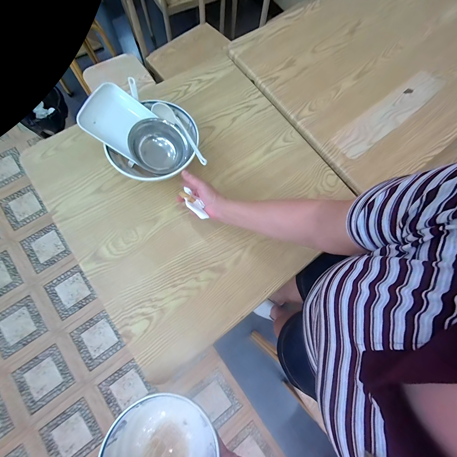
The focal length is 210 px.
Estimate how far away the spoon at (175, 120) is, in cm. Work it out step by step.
Opposite edges: (153, 104), (206, 160)
True size across the line of sight: about 18.5 cm
Size in the image = sqrt((206 - 153)^2 + (160 - 104)^2) = 77 px
Distance from the camera = focal length * true size / size in the image = 210 * 18.5 / 77 = 50.5 cm
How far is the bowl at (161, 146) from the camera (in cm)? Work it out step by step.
Opposite edges: (128, 146), (188, 146)
True size across the line of sight: about 14.1 cm
Size in the image = 188 - 128 = 60 px
Distance from the camera = focal length * true size / size in the image = 210 * 14.1 / 60 = 49.4 cm
